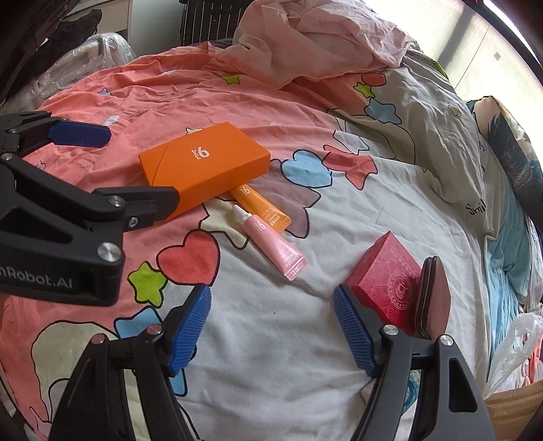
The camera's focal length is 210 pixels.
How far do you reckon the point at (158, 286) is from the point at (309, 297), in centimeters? 11.1 cm.
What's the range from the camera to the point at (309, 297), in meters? 0.148 m.
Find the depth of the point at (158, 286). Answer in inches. 5.1 in.
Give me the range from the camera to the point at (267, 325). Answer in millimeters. 132 mm.
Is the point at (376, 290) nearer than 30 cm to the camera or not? Yep.
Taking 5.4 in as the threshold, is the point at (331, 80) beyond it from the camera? Yep.
